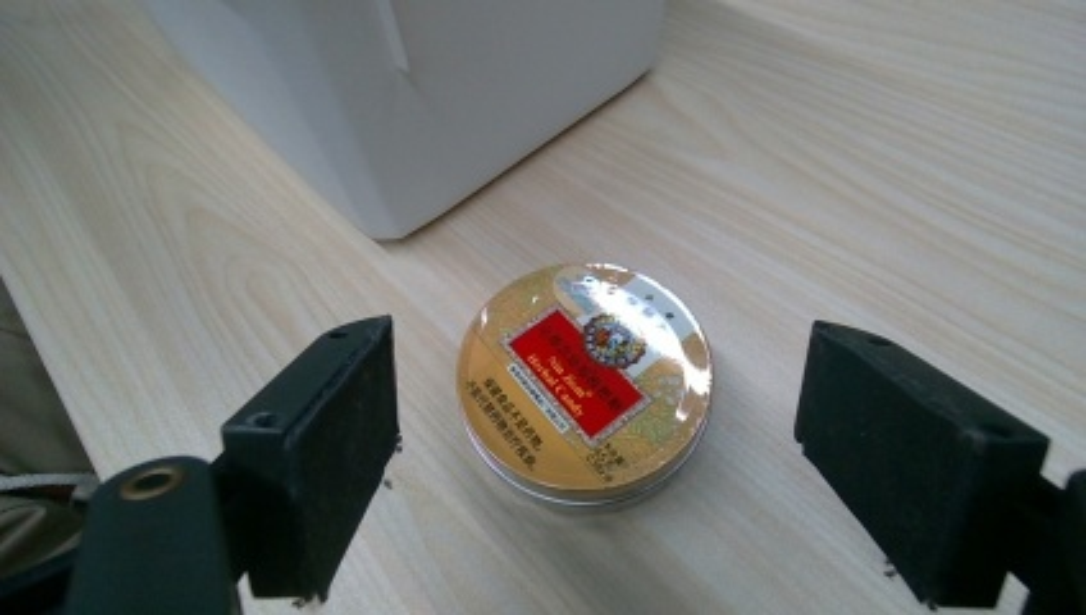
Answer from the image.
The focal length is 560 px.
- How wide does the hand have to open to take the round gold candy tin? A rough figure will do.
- ~0.07 meters.
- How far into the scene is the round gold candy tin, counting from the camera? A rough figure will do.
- ~0.15 meters.
